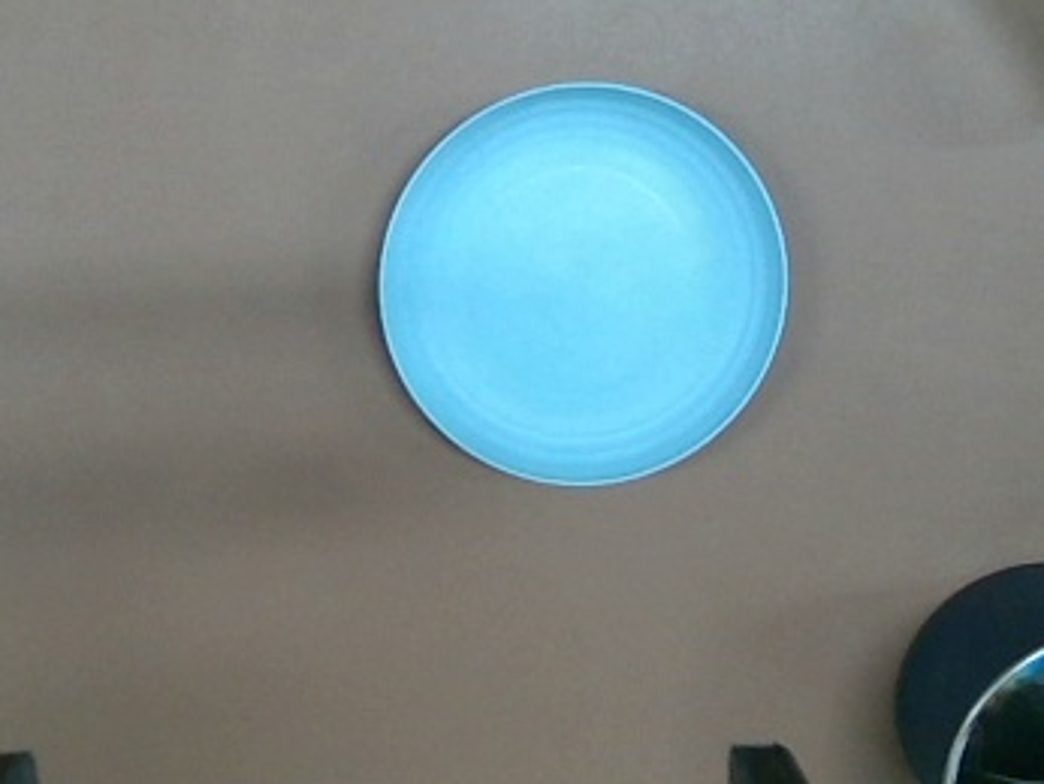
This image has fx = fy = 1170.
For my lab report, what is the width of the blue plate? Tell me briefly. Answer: Just about 199 mm.
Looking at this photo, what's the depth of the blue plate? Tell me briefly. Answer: Maybe 584 mm.
